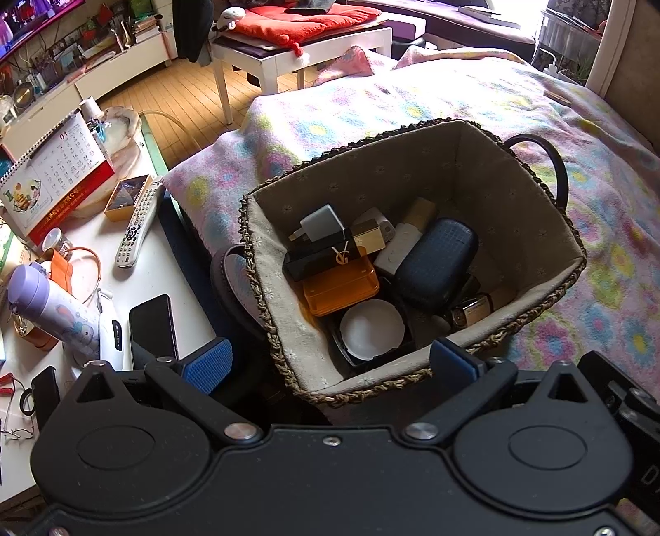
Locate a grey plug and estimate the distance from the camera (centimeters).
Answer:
[322, 223], 25.5 centimeters

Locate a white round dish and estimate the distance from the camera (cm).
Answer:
[371,328], 25.7 cm

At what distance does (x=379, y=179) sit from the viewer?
10.96 inches

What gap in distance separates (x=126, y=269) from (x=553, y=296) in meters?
0.56

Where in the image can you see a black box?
[318, 256]

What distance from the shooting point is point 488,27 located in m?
0.85

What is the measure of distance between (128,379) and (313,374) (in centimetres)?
11.6

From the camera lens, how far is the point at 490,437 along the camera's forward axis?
0.05 meters

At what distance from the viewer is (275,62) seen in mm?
589

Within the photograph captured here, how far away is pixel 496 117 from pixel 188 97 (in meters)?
1.48

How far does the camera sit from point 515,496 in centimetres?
3.6

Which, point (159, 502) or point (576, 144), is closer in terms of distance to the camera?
point (159, 502)

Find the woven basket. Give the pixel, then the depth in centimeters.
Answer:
(487, 342), 15.9 centimeters

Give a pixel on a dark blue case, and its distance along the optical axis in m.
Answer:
(437, 260), 0.242 m

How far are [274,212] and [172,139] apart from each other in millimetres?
1163

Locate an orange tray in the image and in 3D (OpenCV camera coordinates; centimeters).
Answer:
(342, 289), at (0.8, 1.5, 24.6)

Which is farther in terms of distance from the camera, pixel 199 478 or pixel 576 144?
pixel 576 144

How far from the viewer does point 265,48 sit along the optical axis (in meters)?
0.58

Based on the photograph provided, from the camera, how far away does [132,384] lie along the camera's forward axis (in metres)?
0.08

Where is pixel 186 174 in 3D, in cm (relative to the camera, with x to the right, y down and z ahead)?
(-23.1, -15.1, 43.2)

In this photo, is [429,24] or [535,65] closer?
[535,65]

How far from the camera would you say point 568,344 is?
239mm

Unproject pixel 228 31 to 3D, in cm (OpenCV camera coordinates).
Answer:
(-31.2, -71.3, 67.4)
